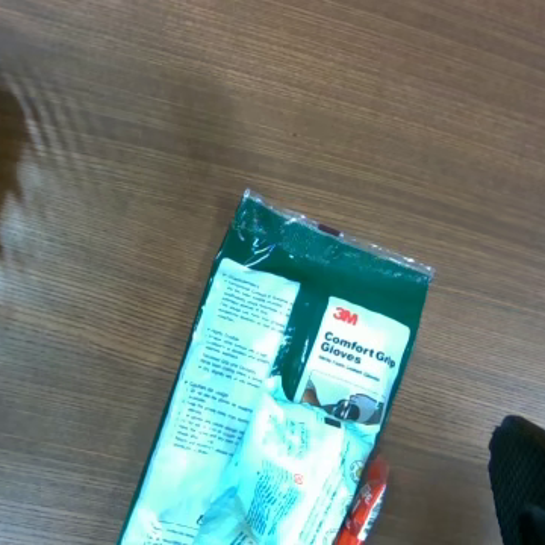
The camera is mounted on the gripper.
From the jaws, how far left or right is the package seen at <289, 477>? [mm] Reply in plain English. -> The left/right displacement of the package seen at <289, 477> relative to the tool tip is 29 mm right.
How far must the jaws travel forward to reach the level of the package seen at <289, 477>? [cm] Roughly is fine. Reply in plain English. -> Looking down the gripper's axis, the fingertips are behind the package seen at <289, 477> by 11 cm.
